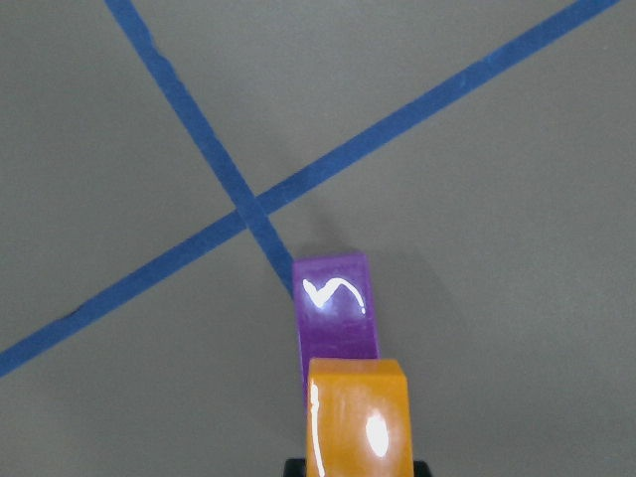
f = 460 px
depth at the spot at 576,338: 8.1 in.
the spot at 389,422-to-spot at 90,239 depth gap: 2.8 in.
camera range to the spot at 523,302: 8.1 in.
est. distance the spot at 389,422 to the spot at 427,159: 4.5 in.
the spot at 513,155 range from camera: 7.9 in.
